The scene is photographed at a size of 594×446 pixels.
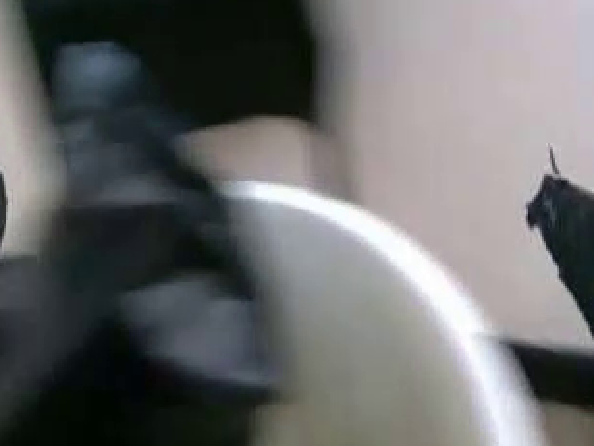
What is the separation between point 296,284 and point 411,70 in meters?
0.158

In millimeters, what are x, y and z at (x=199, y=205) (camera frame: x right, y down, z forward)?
(-47, -6, 297)

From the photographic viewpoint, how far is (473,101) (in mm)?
460

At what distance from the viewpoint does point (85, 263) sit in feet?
0.876

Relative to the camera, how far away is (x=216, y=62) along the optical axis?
0.440m

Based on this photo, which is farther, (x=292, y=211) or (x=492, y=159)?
(x=492, y=159)

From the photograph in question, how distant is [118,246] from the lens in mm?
276

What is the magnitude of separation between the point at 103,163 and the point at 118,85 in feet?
0.152

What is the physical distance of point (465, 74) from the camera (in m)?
0.449

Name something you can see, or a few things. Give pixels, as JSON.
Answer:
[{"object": "bin", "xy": [419, 445]}, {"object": "bag", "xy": [149, 329]}]

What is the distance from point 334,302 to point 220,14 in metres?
0.165

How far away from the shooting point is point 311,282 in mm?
365

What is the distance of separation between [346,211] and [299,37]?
0.135 meters

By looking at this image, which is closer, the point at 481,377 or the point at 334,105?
the point at 481,377

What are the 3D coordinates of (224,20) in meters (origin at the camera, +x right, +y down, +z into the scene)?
(-0.050, -0.103, 0.421)

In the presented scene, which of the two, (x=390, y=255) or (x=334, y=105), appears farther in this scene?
(x=334, y=105)

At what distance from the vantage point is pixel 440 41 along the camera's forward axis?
0.439 metres

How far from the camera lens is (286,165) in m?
0.511
